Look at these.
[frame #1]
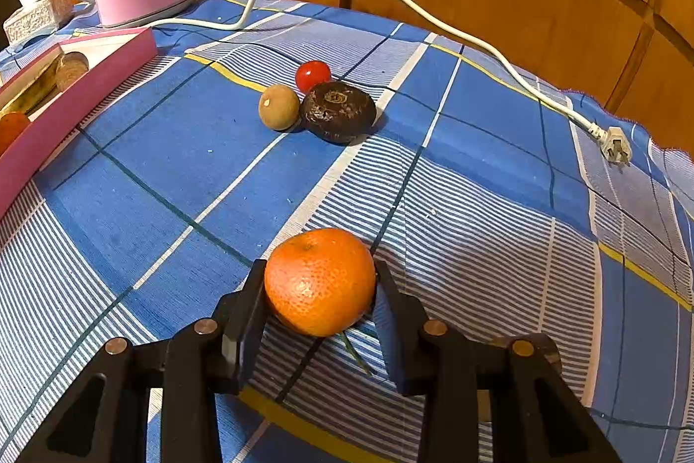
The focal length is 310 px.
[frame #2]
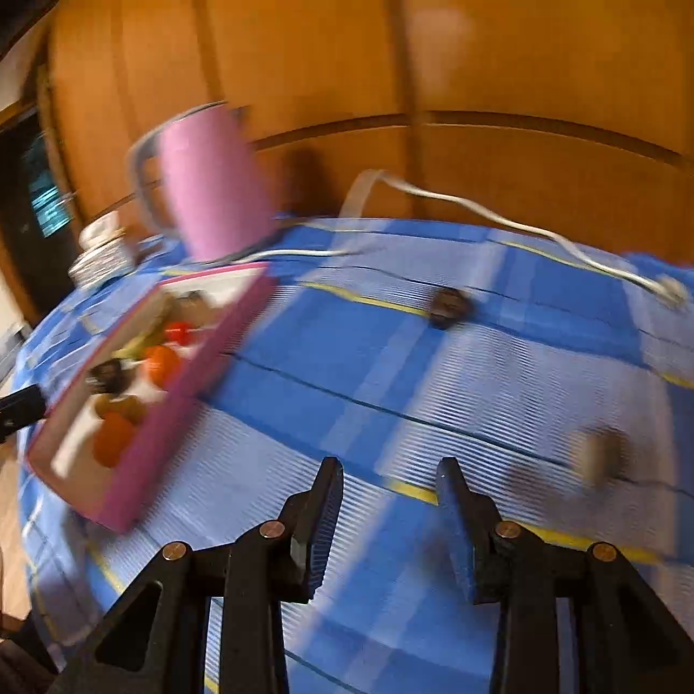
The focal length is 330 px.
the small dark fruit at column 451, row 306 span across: 37mm.
